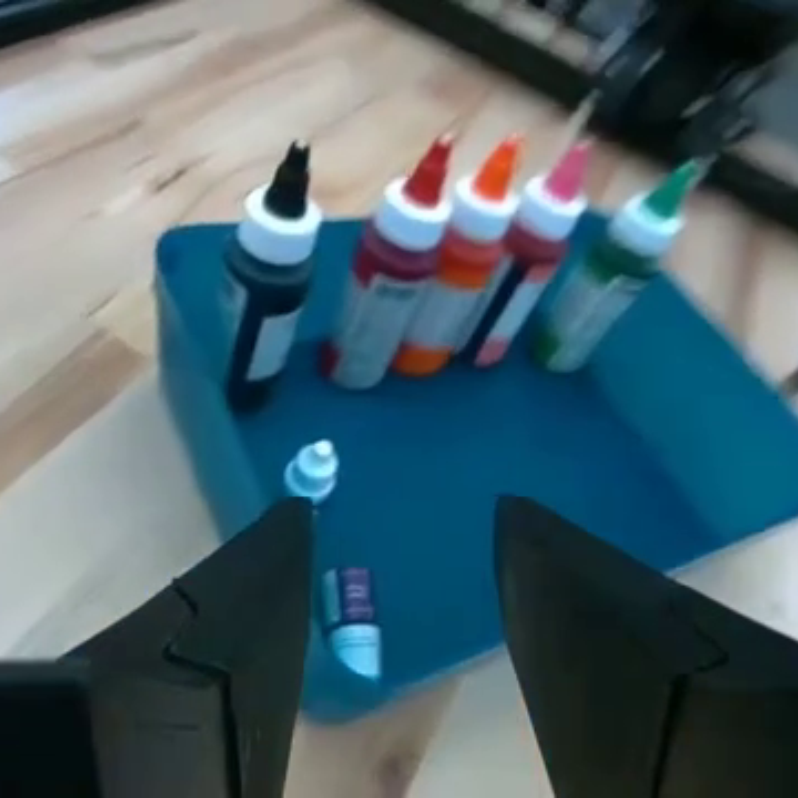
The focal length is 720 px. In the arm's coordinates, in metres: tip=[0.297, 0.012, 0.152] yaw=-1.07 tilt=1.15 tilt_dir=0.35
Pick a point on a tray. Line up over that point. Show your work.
Tray: pixel (657, 444)
Going straight down, the gripper lands: below the picture
Error right in the picture ≈ 0.208 m
Error up in the picture ≈ 0.189 m
Picture right, in the arm's axes = (cos(yaw), sin(yaw)) = (cos(-1.07), sin(-1.07)) = (0.480, -0.877)
Picture up, in the arm's axes = (-sin(yaw), cos(yaw)) = (0.877, 0.480)
Move = error right * picture right + error up * picture up = 0.208 * (0.480, -0.877) + 0.189 * (0.877, 0.480) = (0.266, -0.092) m
Target = tip + move = (0.297, 0.012) + (0.266, -0.092) = (0.563, -0.080) m
Distance to move = sqrt(0.266^2 + (-0.092)^2) = 0.281 m
Already lined up (within 0.02 m)? 0.281 >= 0.02, so no
